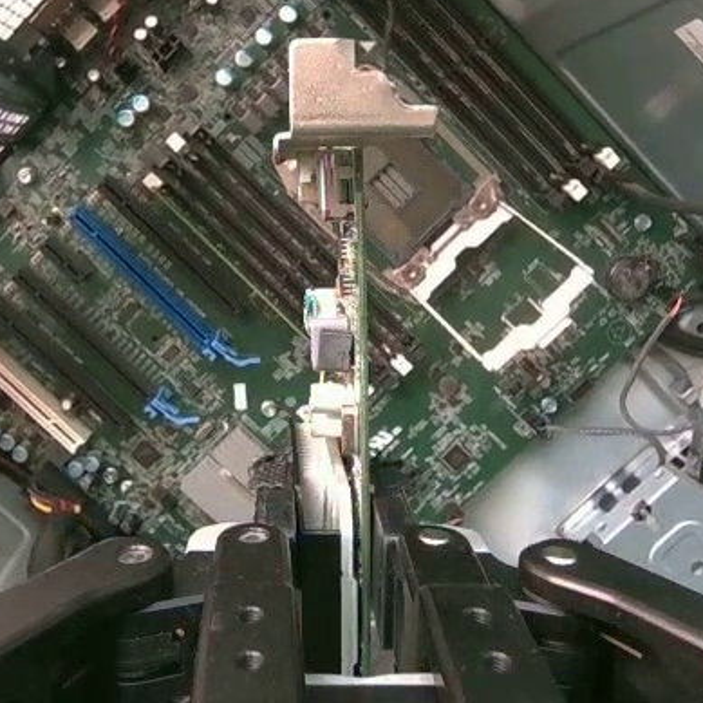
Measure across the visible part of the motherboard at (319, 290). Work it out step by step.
Real size ≈ 28.9 cm
Opposite edges: (82, 57), (501, 468)
Apparent size = √((501 − 82)² + (468 − 57)²) = 587 px
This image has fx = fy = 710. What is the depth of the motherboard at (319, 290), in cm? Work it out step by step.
Depth = focal length × real size / apparent size = 710 × 28.9 / 587 = 35.0 cm
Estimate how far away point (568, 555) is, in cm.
10.4
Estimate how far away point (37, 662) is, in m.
0.085
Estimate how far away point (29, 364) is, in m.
0.353
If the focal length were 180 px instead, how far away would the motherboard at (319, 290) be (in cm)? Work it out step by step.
Depth = focal length × real size / apparent size = 180 × 28.9 / 587 = 8.9 cm
